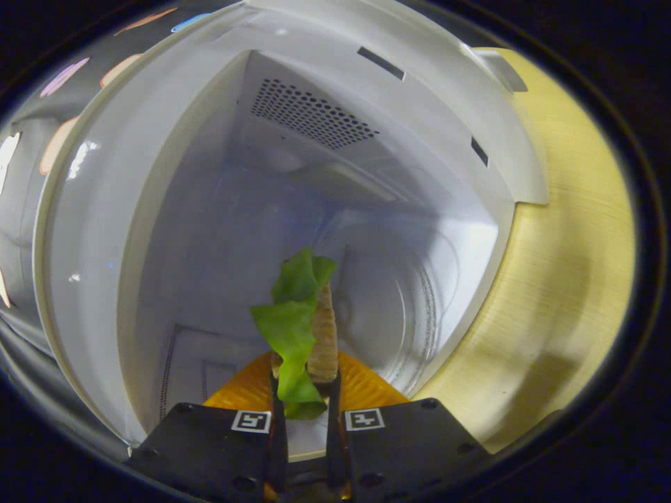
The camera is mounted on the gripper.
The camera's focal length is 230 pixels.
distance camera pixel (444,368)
Pixel (444,368) lies at roughly 146 mm from the camera.
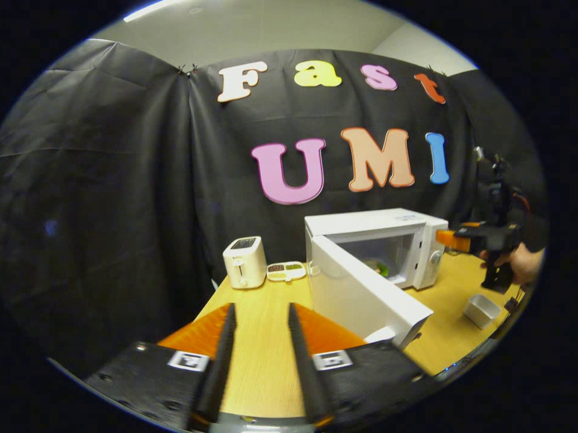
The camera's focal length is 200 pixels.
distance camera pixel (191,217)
Pixel (191,217) lies at roughly 731 mm from the camera.
